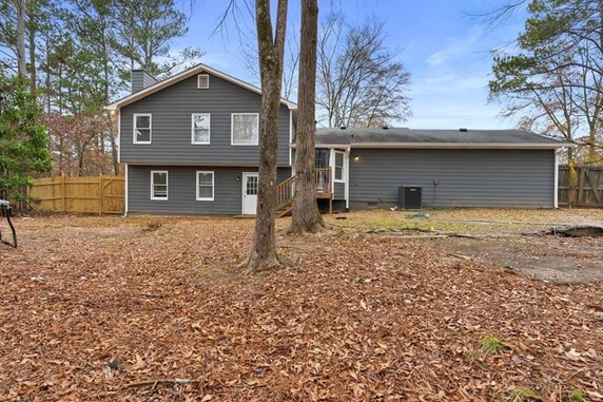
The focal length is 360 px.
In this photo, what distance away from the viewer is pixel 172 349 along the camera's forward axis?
2865mm

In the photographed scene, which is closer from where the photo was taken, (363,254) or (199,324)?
(199,324)

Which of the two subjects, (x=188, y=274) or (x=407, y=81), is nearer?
(x=188, y=274)

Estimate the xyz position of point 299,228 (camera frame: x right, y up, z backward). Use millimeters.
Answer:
(-32, -529, -7067)

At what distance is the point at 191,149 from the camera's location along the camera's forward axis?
47.7 feet

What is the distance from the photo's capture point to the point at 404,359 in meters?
2.66

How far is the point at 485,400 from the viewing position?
2278mm

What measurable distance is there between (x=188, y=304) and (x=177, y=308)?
0.12 metres

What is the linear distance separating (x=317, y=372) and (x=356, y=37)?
24.6 metres

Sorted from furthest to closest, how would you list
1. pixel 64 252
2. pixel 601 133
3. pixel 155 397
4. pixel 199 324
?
pixel 601 133
pixel 64 252
pixel 199 324
pixel 155 397

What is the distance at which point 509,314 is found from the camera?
3.23 m

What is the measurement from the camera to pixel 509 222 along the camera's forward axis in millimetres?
10360

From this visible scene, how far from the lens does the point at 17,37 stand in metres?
15.2

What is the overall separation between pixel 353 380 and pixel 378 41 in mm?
24555

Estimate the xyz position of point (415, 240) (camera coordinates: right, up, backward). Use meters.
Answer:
(2.06, -0.70, -6.61)

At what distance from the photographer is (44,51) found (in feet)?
58.8

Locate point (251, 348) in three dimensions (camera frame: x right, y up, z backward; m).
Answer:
(-0.40, -1.16, -2.89)

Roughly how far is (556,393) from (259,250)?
120 inches

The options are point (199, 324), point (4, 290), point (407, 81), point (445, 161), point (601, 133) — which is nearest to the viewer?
point (199, 324)

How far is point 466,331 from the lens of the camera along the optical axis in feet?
9.67

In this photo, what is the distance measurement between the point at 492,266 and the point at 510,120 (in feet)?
67.8

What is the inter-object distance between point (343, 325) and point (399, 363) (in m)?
0.62
